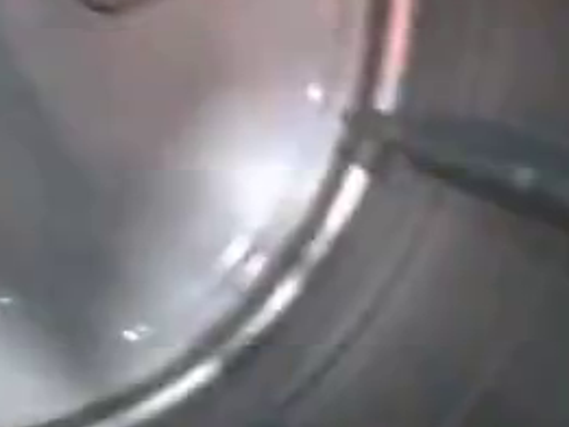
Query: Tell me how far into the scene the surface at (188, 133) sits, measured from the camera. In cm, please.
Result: Around 41.2 centimetres.
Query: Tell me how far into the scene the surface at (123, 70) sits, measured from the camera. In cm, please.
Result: Around 39.6 centimetres.
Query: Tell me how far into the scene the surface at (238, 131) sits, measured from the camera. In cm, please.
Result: Around 41.8 centimetres.
